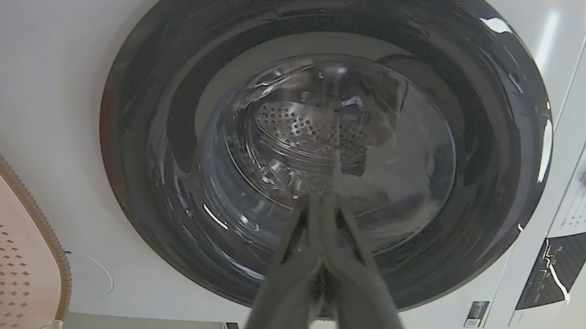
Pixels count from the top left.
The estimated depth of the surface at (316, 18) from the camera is 35.0 centimeters.
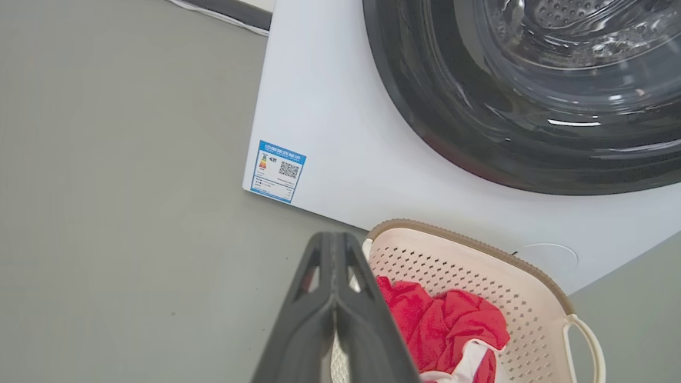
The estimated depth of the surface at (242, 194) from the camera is 61.1 centimeters.
